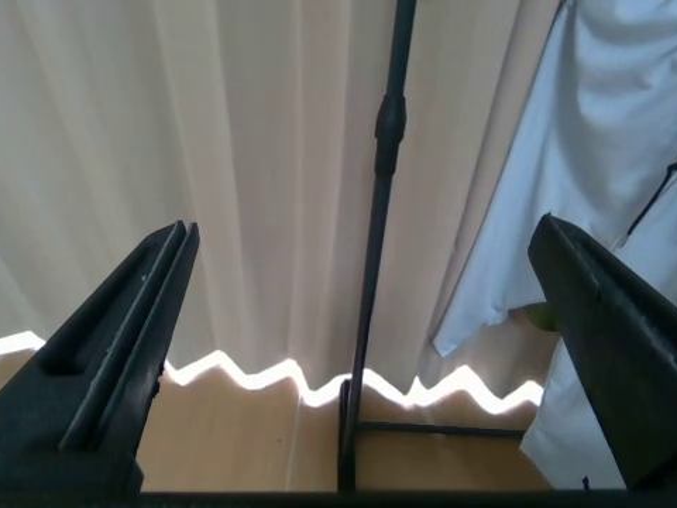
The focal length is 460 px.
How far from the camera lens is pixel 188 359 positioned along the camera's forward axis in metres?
1.271

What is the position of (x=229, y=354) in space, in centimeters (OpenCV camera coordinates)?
(-29.9, 27.4, 125.8)

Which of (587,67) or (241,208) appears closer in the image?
(587,67)

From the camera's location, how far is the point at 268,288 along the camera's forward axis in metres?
1.035

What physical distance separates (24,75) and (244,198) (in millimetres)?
403

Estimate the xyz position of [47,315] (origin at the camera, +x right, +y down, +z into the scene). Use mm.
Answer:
(-772, 162, 1210)

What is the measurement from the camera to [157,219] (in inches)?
36.95

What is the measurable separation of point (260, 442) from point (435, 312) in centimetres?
54.4

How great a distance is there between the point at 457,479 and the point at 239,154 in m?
0.886

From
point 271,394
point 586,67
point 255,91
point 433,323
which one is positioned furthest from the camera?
point 271,394

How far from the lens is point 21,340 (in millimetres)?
1307

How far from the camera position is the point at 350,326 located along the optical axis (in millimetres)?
1115

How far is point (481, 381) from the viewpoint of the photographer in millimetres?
1239

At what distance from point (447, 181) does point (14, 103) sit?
0.752 metres

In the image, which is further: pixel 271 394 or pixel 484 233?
pixel 271 394

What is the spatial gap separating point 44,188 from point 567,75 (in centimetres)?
93.7

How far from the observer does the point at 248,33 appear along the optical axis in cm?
66.2

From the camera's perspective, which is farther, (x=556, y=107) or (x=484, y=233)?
(x=484, y=233)

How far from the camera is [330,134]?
75.1 cm

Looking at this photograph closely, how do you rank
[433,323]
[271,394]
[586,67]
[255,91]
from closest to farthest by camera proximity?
[586,67], [255,91], [433,323], [271,394]

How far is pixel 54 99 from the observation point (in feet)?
2.520

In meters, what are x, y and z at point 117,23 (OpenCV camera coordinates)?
(-0.331, -0.346, 0.688)

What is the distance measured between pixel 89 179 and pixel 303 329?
0.568 meters
